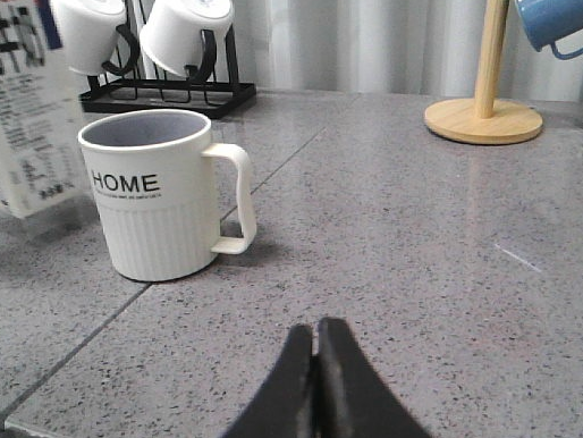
Query: What distance is there between the surface at (111, 331) and the surface at (235, 409) (inches)? Answer in JSON.
Result: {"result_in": 4.0}
Query: the depth at the surface at (402, 242) (inches)? Answer in JSON.
Result: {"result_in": 16.1}
Query: ok so the surface at (235, 409) and the surface at (111, 331), which one is further away from the camera in this shot
Answer in JSON.
Result: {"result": "surface at (111, 331)"}
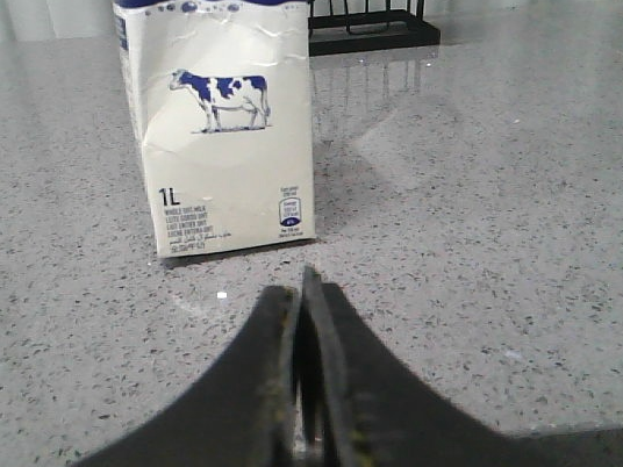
Query: What distance is there between the surface at (501, 407) and the surface at (527, 393) (inches)? Answer in JSON.
Result: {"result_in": 0.4}
Query: the depth at the surface at (561, 237) (inches)? Answer in JSON.
Result: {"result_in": 10.6}
Query: ok so the surface at (83, 195) and the surface at (527, 393), which one is further away from the camera in this shot
Answer in JSON.
Result: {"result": "surface at (83, 195)"}
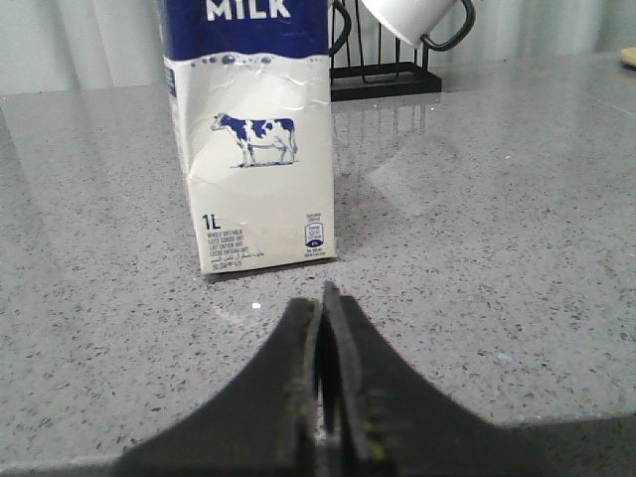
Query: What distance is there between the surface at (286, 94) and the surface at (204, 444) (inches)? Answer in JSON.
Result: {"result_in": 7.4}
Query: the depth at the surface at (347, 421) (inches)? Answer in JSON.
Result: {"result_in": 2.8}
Query: ok so the surface at (289, 212) and the surface at (204, 444), which one is further away from the camera in this shot
Answer in JSON.
Result: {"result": "surface at (289, 212)"}
